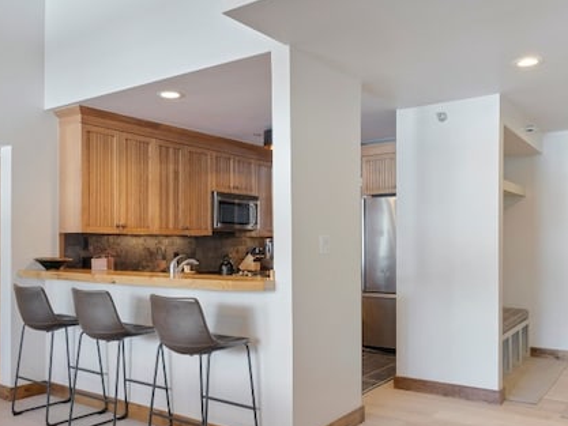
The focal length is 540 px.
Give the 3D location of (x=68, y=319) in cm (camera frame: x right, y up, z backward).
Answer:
(-155, -77, -386)

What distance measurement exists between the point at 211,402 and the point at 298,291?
3.12 feet

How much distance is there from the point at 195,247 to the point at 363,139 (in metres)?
2.33

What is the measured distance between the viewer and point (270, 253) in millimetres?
7533

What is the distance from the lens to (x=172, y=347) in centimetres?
296

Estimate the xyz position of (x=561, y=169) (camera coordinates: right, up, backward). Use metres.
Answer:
(2.94, 0.46, -5.71)

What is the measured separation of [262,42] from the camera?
3197 mm

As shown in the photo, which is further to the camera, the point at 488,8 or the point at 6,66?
the point at 6,66

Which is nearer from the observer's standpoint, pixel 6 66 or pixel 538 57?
pixel 538 57

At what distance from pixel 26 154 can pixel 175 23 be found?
5.92 ft

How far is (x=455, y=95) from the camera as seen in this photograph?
163 inches

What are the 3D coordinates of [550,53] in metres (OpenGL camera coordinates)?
(1.57, 0.93, -3.21)

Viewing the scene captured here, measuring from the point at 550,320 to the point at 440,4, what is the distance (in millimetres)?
4373

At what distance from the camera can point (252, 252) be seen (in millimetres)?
7336

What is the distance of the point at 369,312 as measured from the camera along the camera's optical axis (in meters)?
5.99

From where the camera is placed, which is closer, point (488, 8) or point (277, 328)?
point (488, 8)

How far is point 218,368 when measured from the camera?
10.9ft

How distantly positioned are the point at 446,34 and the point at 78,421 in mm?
3434

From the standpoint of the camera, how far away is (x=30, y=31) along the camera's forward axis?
4581 mm

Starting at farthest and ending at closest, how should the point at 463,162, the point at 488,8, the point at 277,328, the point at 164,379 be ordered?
the point at 463,162 → the point at 164,379 → the point at 277,328 → the point at 488,8

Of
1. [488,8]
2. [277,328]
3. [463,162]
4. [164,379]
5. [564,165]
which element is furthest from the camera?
[564,165]

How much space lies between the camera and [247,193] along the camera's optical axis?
6.51 meters

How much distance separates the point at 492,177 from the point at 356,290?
1442 millimetres
